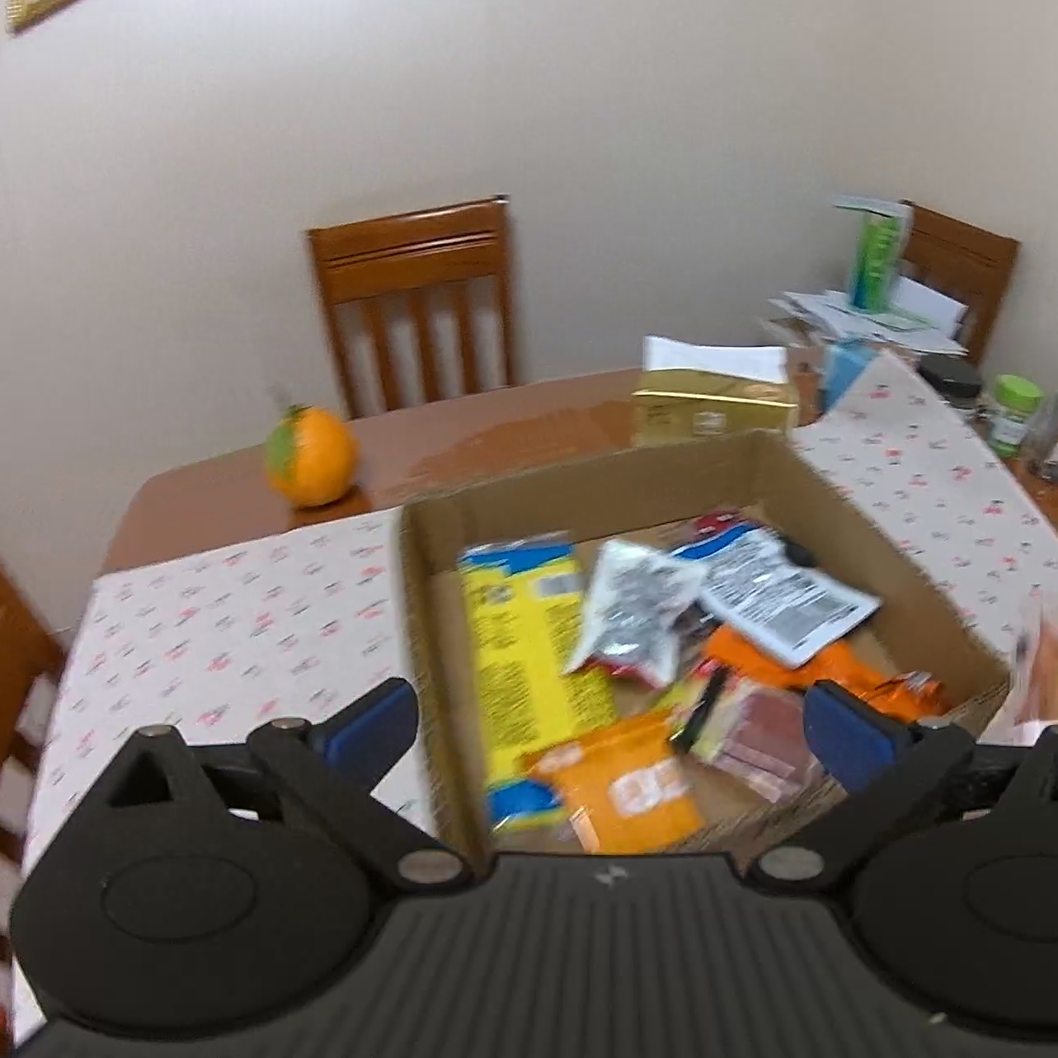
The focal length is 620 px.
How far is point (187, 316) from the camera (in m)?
0.94
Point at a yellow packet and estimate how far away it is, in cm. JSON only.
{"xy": [524, 586], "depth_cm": 34.0}
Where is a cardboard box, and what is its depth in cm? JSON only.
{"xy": [679, 404], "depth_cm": 48.8}
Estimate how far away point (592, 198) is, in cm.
110.7
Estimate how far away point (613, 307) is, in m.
1.27
